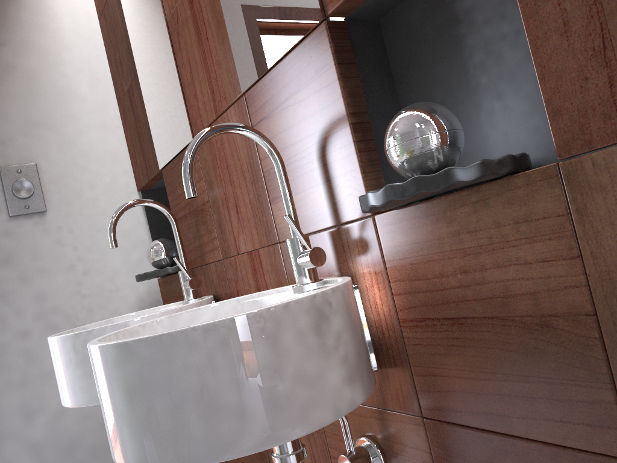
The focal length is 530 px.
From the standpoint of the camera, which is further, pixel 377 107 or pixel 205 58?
pixel 205 58

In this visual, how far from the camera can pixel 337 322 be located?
2.40ft

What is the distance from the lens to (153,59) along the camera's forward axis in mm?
1510

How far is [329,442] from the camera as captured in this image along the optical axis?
1.07 metres

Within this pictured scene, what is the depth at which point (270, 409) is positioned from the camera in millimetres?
651

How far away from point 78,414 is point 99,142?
0.91 metres

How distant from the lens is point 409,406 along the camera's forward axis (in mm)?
836

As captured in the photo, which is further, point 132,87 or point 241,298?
point 132,87

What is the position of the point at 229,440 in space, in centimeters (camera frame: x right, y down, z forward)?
(-10, 25, 64)

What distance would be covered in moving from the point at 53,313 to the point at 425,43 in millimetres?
1446

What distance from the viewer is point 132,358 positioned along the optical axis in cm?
67

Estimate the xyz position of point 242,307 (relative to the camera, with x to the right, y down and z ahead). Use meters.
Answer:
(-0.13, 0.15, 1.04)

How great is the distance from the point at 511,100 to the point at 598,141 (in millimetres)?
222

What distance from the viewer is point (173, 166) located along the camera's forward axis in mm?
1548

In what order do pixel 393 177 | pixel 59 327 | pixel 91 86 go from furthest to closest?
pixel 91 86 → pixel 59 327 → pixel 393 177

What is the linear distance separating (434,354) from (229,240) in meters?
0.68

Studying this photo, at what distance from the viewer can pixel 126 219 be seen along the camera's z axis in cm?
188

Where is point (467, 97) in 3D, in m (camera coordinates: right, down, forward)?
(0.23, -0.20, 0.78)

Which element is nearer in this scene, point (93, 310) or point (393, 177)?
point (393, 177)

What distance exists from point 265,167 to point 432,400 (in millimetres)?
554

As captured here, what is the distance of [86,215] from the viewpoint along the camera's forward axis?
5.94ft

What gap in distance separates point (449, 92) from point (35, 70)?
5.06ft

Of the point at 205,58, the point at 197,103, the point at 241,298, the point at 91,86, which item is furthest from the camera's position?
the point at 91,86
